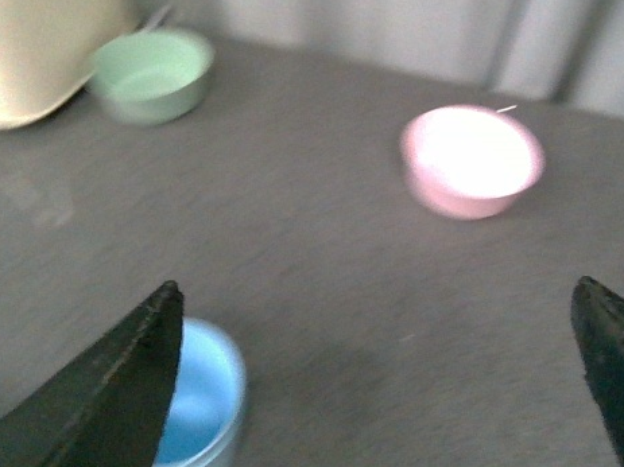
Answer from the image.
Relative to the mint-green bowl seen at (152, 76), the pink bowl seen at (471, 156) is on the right in the image.
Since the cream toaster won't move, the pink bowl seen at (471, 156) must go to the left in the image to meet it.
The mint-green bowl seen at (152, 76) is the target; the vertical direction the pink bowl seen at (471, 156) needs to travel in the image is up.
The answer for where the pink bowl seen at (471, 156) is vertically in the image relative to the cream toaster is down.
